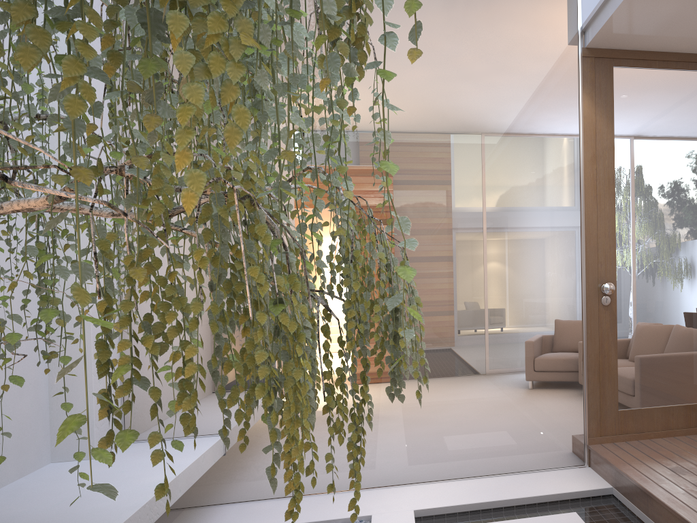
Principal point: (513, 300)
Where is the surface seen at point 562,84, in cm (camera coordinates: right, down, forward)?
(30, -132, 351)

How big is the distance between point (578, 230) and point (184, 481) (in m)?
2.44

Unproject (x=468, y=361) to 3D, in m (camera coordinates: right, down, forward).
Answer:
(-0.24, 0.36, 3.42)

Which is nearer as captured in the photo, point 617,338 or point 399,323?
point 399,323

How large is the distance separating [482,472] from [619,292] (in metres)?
1.38

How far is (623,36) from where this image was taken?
133 inches

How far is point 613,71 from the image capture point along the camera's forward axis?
358 cm

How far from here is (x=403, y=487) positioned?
333 centimetres

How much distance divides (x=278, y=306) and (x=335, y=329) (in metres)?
2.45

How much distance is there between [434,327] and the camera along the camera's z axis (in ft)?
11.1

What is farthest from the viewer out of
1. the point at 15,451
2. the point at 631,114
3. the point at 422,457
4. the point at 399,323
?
the point at 631,114

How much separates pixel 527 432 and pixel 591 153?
1758 millimetres

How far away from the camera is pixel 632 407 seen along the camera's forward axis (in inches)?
143

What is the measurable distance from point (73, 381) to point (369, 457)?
1.49 m

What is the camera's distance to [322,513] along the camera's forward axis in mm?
2980

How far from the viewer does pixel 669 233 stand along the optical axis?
3680mm

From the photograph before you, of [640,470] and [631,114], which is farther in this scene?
[631,114]

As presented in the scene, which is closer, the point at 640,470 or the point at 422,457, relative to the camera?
the point at 640,470

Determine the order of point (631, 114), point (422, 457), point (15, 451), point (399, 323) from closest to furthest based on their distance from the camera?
point (399, 323) < point (15, 451) < point (422, 457) < point (631, 114)

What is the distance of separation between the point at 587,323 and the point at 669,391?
0.73m

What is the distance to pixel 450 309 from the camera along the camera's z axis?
3.39 m

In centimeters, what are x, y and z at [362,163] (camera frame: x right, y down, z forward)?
(-86, -78, 327)

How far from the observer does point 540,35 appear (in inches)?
137
